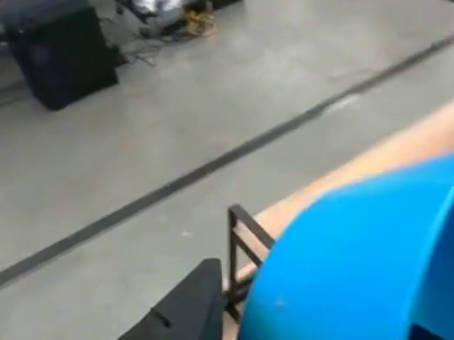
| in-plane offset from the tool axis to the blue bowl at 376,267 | 1 centimeter to the right and 2 centimeters up. |
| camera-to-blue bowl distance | 7 centimeters. |
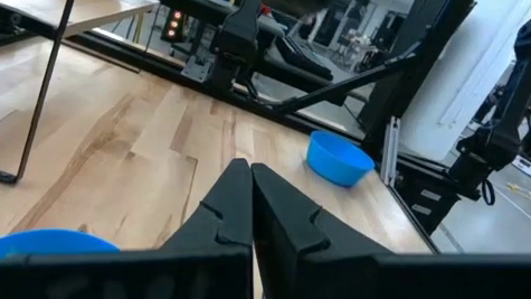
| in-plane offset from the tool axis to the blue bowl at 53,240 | 13 centimeters to the left and 11 centimeters down. |
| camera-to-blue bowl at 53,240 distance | 25 centimeters. |
